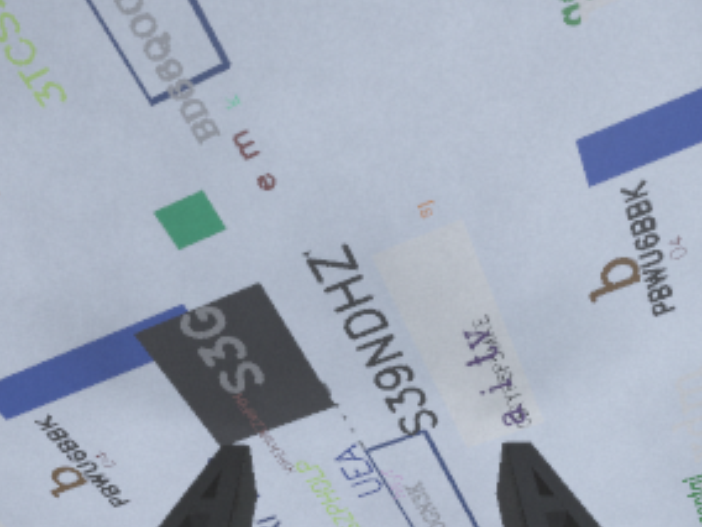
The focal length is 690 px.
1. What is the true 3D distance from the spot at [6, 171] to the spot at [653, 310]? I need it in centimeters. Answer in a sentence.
Measured point to point, the spot at [6, 171] and the spot at [653, 310] are 12.3 cm apart.
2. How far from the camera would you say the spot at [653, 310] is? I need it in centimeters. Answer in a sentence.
The camera sees the spot at [653, 310] at a depth of 13.6 cm.
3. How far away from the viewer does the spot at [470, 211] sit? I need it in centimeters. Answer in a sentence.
Measured from the camera, the spot at [470, 211] is 12.5 cm away.
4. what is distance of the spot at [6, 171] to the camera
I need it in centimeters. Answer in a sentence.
The spot at [6, 171] is at a depth of 12.1 cm.
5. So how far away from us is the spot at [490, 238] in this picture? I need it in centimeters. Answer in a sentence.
Relative to the camera, the spot at [490, 238] sits at a depth of 12.8 cm.
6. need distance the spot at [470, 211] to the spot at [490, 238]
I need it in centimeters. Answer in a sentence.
The distance separating the spot at [470, 211] and the spot at [490, 238] is roughly 0.7 cm.
